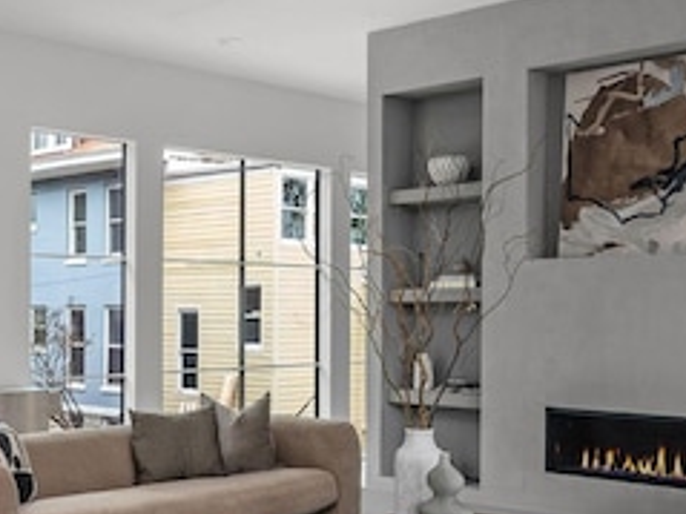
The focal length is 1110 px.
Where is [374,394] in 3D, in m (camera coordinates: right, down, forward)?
(0.19, 0.85, 6.80)

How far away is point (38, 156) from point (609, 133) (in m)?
3.27

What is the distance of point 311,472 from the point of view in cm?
510

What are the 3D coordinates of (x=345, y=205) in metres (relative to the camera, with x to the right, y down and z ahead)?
(0.02, -0.39, 8.52)

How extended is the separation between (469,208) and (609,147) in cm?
107

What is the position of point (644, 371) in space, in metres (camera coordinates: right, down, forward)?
(1.44, 0.56, 5.37)

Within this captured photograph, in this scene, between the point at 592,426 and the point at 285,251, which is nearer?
the point at 592,426

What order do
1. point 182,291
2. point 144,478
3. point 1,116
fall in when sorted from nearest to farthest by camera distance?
1. point 144,478
2. point 1,116
3. point 182,291

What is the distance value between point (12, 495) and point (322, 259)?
15.5 ft

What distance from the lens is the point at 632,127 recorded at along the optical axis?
5.61 metres

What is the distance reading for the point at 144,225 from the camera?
7062mm

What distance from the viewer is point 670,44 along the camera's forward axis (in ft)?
17.6

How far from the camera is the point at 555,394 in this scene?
5690 millimetres

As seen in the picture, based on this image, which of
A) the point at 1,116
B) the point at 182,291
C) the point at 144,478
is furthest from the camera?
the point at 182,291

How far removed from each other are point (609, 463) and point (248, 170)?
11.5 feet

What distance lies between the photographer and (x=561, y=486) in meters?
5.66

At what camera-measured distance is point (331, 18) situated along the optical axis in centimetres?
623

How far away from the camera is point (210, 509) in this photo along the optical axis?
452 cm

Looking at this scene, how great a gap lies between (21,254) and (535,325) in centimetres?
293

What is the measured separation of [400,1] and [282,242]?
265cm

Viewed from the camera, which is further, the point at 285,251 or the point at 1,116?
the point at 285,251

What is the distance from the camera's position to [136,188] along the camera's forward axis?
703 cm
